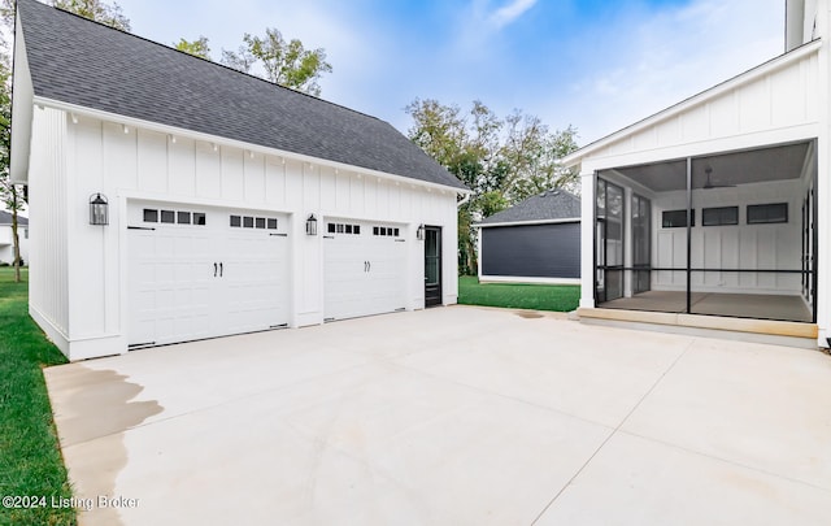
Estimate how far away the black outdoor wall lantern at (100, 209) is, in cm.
492.6
